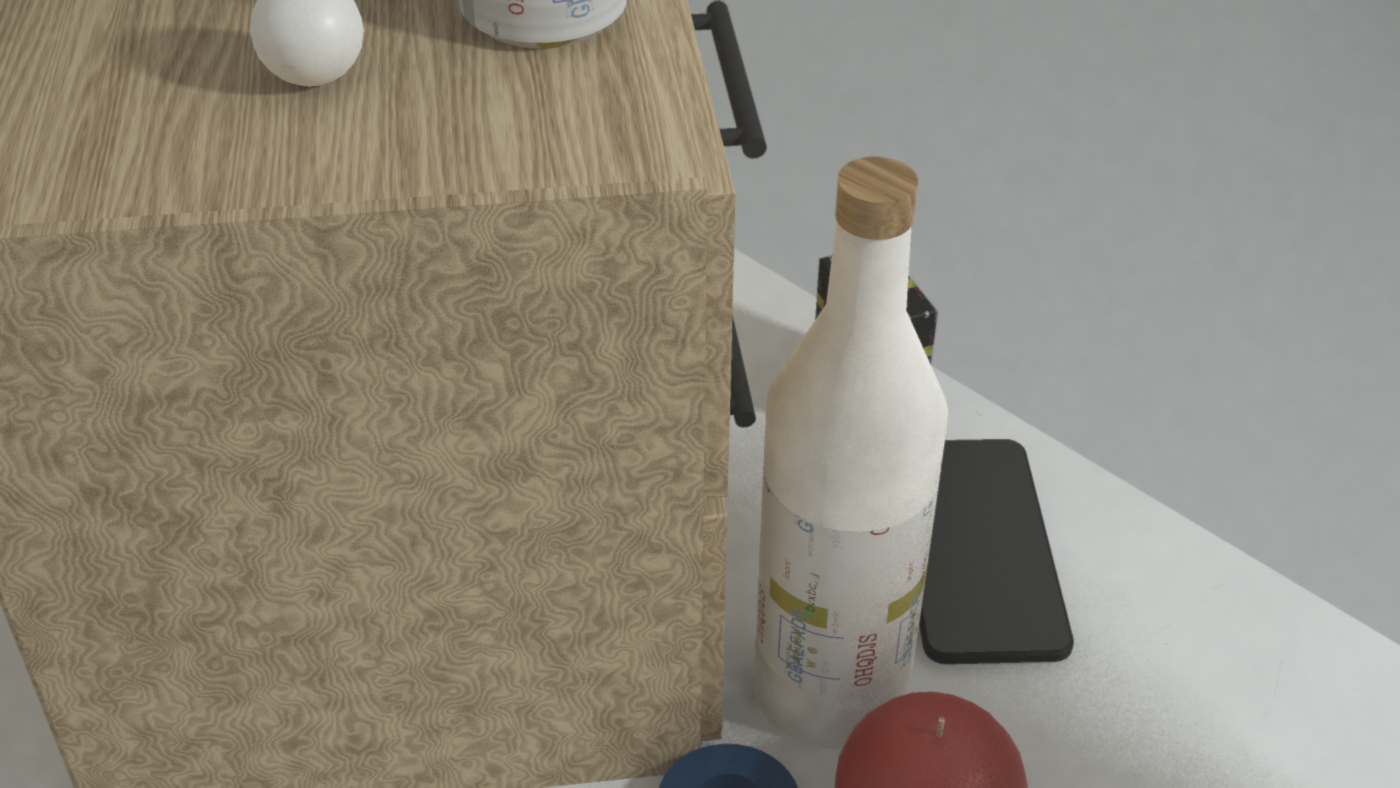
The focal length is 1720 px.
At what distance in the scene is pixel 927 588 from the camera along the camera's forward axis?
882mm

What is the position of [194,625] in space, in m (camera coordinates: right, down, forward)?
(-0.204, 0.094, 0.696)

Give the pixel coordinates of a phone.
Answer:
(991, 563)

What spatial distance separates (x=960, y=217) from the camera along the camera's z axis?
224.8 cm

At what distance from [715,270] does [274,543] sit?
206mm

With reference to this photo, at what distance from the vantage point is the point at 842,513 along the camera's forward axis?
2.332 feet

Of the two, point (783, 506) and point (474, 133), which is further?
point (783, 506)

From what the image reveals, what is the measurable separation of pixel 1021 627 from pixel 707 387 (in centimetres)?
28.4

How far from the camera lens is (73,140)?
1.984 feet

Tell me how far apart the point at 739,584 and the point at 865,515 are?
196mm

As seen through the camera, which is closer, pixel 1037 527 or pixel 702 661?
pixel 702 661

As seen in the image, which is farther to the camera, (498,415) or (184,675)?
(184,675)

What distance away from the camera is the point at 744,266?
109.4 centimetres

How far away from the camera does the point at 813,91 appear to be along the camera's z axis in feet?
8.110

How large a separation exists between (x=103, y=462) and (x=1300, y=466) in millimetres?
1552

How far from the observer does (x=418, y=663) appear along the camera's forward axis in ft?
2.394

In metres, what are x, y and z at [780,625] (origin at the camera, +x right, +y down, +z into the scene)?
(0.036, 0.105, 0.777)

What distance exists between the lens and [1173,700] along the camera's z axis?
0.840 metres
